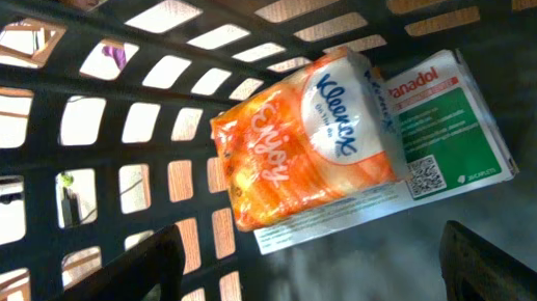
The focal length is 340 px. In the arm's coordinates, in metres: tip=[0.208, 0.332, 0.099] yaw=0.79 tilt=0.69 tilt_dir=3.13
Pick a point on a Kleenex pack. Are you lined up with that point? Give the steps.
Kleenex pack: at (304, 146)
Where the gripper would land if it went straight down: (378, 203)
Gap right in the picture ≈ -0.015 m
Gap up in the picture ≈ 0.026 m
Picture right, in the arm's axes = (cos(yaw), sin(yaw)) = (cos(0.79), sin(0.79)) = (0.704, 0.710)
Picture up, in the arm's axes = (-sin(yaw), cos(yaw)) = (-0.710, 0.704)
Move = gap right × picture right + gap up × picture up = -0.015 × (0.704, 0.710) + 0.026 × (-0.710, 0.704) = (-0.029, 0.008) m
Target = tip + move = (0.208, 0.332) + (-0.029, 0.008) = (0.179, 0.340) m
Length of the move = √((-0.029)² + 0.008²) = 0.030 m
Lined up (within 0.02 m)? 0.030 ≥ 0.02, so no
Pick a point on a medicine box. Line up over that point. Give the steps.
Medicine box: at (454, 132)
Where the gripper would land if it went straight down: (378, 203)
Gap right in the picture ≈ 0.031 m
Gap up in the picture ≈ 0.032 m
Picture right, in the arm's axes = (cos(yaw), sin(yaw)) = (cos(0.79), sin(0.79)) = (0.704, 0.710)
Picture up, in the arm's axes = (-sin(yaw), cos(yaw)) = (-0.710, 0.704)
Move = gap right × picture right + gap up × picture up = 0.031 × (0.704, 0.710) + 0.032 × (-0.710, 0.704) = (-0.001, 0.045) m
Target = tip + move = (0.208, 0.332) + (-0.001, 0.045) = (0.207, 0.377) m
Length of the move = √((-0.001)² + 0.045²) = 0.045 m
Already lined up (within 0.02 m)? 0.045 ≥ 0.02, so no
